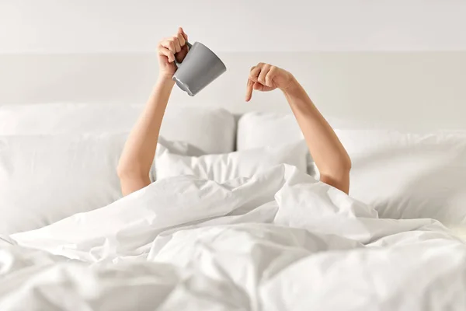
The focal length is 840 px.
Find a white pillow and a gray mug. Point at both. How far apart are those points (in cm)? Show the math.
White pillow: at (228, 162), depth ~ 210.4 cm
Gray mug: at (198, 68), depth ~ 171.0 cm
Difference across the image ~ 20.4 cm
Depth difference = 210.4 - 171.0 = 39.4 cm
Distance = sqrt(difference across the image**2 + depth difference**2) = sqrt(20.4**2 + 39.4**2) = 44.4 cm
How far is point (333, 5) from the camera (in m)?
2.466
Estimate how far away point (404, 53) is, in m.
2.418
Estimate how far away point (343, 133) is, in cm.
218.1
